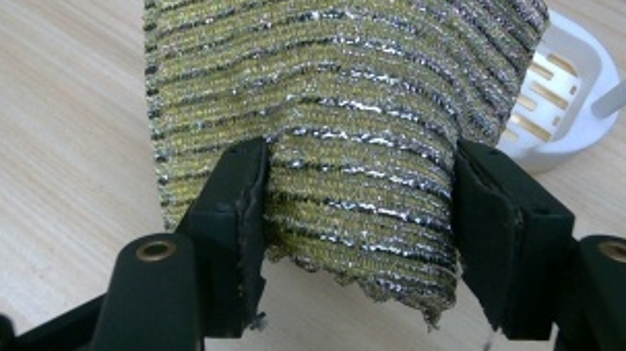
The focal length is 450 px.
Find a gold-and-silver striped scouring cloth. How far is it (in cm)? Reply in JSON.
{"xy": [343, 27], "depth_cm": 9.3}
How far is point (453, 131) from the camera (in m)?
0.09
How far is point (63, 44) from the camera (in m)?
0.21
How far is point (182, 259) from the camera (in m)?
0.07
